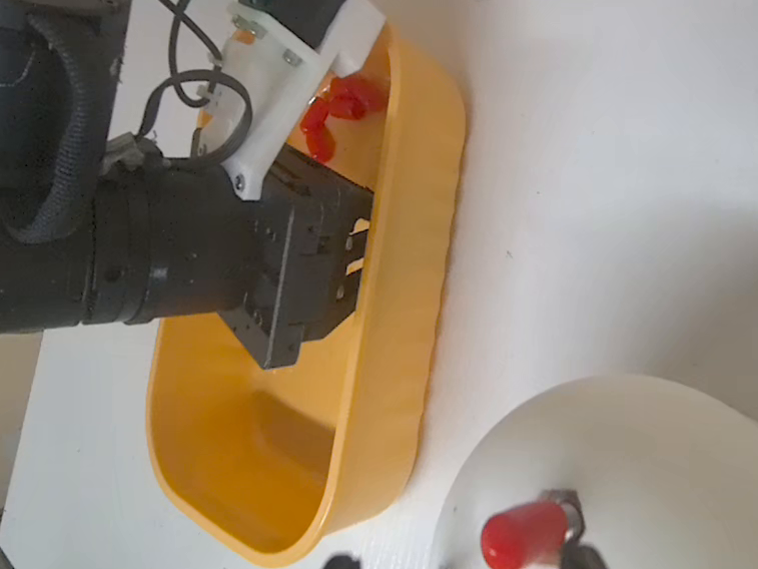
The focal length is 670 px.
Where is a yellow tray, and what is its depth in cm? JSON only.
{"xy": [282, 451], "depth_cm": 39.7}
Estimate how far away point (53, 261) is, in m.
0.234
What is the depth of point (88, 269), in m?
0.243
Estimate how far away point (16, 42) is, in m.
0.194
